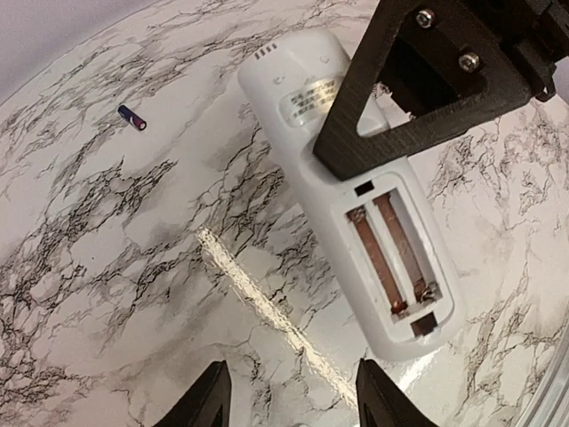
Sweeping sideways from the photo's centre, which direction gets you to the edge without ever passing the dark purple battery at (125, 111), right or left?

right

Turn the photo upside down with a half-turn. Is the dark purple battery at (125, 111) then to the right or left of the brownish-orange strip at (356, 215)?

right

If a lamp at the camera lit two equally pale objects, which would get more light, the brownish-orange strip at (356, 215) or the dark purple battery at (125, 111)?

the brownish-orange strip

